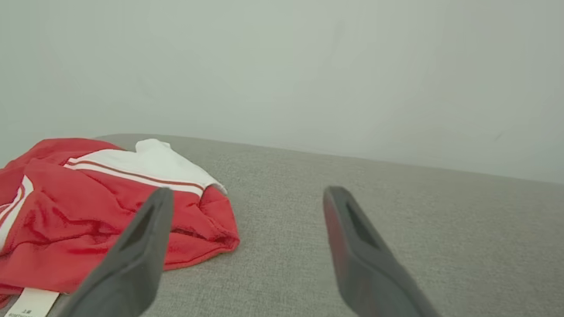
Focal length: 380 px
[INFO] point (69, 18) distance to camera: 0.60 m.
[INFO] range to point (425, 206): 0.36 m.
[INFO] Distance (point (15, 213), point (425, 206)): 0.35 m.
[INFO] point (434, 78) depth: 0.58 m.
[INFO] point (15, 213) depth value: 0.26 m.
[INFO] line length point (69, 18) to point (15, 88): 0.18 m.
